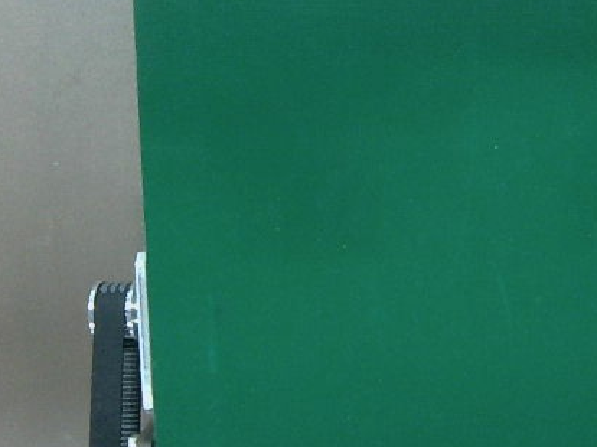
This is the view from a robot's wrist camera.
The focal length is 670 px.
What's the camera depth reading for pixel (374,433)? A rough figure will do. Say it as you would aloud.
Twenty centimetres
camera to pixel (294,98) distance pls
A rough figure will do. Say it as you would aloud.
Nineteen centimetres
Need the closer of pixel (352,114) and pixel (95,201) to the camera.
Pixel (352,114)
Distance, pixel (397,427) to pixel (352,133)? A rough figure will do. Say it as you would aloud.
Nine centimetres
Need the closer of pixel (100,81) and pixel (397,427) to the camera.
Pixel (397,427)
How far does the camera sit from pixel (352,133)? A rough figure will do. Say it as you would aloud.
Nineteen centimetres
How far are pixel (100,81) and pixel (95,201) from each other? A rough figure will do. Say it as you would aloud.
Five centimetres
